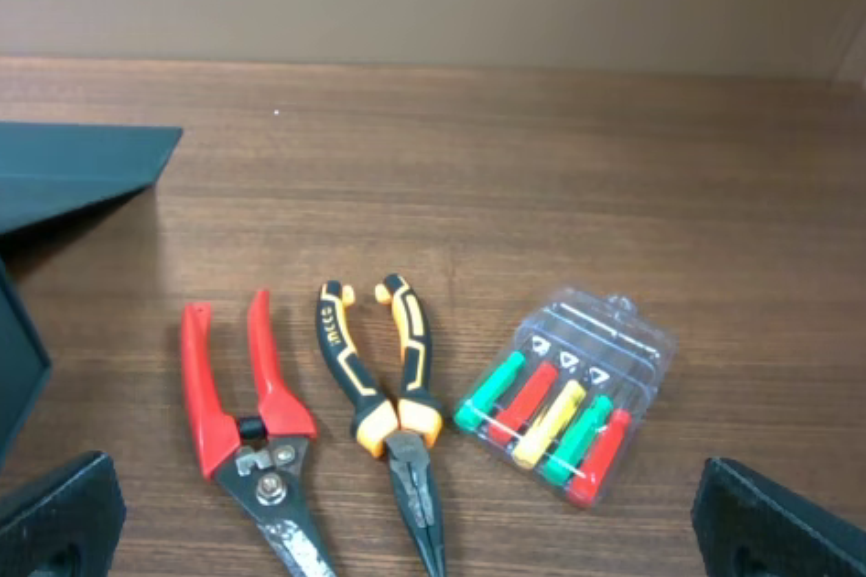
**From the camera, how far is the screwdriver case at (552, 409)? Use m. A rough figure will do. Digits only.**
0.28

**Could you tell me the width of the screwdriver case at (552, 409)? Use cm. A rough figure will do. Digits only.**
7

